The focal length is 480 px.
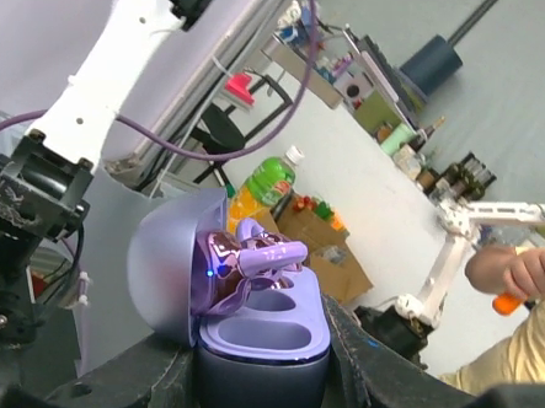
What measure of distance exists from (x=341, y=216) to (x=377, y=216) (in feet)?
0.62

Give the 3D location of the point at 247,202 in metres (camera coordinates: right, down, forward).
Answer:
(-0.041, -0.002, 0.804)

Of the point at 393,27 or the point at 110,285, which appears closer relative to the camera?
the point at 110,285

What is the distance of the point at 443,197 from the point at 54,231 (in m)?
2.19

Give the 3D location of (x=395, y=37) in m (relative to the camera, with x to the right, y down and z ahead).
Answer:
(0.705, -0.950, 2.838)

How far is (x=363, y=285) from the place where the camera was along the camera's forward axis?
7.390 feet

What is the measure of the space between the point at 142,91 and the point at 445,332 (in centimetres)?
159.0

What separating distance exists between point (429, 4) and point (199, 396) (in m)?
3.05

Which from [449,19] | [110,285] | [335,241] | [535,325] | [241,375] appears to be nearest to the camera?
[241,375]

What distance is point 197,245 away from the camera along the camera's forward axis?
0.311ft

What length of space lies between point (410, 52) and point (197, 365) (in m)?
2.92

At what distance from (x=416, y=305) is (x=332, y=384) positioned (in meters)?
0.93

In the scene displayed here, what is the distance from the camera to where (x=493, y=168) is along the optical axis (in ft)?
7.95

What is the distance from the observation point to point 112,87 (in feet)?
1.46

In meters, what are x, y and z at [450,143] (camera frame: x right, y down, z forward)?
(0.935, -0.316, 2.559)

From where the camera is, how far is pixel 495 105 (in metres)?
2.49

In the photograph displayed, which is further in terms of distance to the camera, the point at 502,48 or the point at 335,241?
the point at 502,48

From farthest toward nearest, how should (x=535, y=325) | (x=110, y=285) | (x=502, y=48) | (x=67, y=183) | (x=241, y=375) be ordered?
(x=502, y=48)
(x=535, y=325)
(x=110, y=285)
(x=67, y=183)
(x=241, y=375)

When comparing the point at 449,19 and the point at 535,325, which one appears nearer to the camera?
the point at 535,325

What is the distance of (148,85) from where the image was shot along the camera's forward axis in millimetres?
751

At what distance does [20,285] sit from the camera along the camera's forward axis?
0.47 m

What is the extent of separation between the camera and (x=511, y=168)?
2.38 m

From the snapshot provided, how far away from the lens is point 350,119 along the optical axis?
8.778ft
